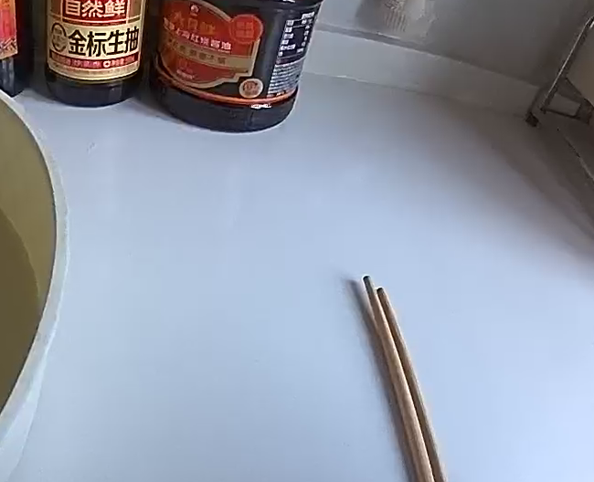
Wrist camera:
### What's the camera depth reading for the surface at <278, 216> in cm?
31.8cm.

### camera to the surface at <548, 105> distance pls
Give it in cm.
53.0cm.

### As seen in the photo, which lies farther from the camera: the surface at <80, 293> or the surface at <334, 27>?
The surface at <334, 27>.

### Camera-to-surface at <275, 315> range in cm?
26.8cm.

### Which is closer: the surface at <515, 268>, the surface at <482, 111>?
The surface at <515, 268>.

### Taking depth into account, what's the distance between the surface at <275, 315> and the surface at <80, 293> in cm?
9.3cm.

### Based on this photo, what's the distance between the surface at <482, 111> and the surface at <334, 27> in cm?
16.9cm.

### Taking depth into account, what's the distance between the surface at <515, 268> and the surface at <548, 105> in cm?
26.0cm.

